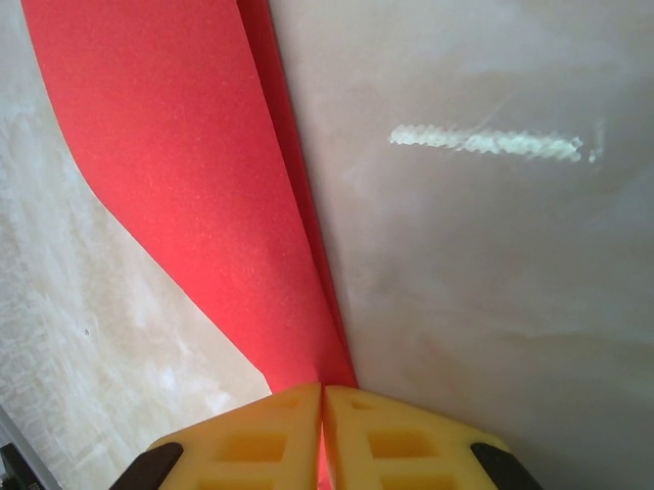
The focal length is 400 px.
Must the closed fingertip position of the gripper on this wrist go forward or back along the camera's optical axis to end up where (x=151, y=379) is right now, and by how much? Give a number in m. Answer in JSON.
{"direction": "forward", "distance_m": 0.058}

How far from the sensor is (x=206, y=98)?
8.8cm

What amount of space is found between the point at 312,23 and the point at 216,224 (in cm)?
5.0

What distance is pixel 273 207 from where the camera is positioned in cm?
8.5

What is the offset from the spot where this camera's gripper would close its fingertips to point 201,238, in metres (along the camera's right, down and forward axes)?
(-0.033, -0.038, 0.010)

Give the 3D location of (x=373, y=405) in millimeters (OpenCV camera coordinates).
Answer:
(9, 30, 77)

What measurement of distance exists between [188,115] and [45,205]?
0.408 ft

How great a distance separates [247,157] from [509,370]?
64mm

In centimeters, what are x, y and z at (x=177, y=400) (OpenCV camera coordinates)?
(-5.3, 5.4, 14.2)

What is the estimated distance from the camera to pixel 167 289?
12.6 cm

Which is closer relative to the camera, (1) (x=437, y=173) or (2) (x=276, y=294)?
(1) (x=437, y=173)

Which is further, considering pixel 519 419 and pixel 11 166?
pixel 11 166

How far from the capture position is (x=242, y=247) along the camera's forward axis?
0.094 meters

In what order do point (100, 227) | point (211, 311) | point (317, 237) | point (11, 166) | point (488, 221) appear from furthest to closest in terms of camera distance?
point (11, 166)
point (100, 227)
point (211, 311)
point (317, 237)
point (488, 221)

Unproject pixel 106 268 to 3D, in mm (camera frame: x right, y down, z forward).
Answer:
(-83, 7, 151)

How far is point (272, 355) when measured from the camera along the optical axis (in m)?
0.099

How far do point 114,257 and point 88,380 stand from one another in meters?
0.095

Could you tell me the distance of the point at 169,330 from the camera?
13.2 centimetres

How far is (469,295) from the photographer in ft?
0.215

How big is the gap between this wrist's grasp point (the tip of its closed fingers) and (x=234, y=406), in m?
0.040

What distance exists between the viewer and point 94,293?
165 millimetres

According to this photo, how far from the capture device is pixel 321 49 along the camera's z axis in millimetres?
71

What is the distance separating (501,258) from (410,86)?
3.0cm

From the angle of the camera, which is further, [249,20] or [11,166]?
[11,166]

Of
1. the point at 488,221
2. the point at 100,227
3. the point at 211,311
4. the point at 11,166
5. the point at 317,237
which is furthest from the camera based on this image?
the point at 11,166

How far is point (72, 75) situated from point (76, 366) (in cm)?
15.3

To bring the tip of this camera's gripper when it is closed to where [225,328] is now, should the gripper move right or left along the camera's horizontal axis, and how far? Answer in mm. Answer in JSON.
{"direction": "left", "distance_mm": 28}
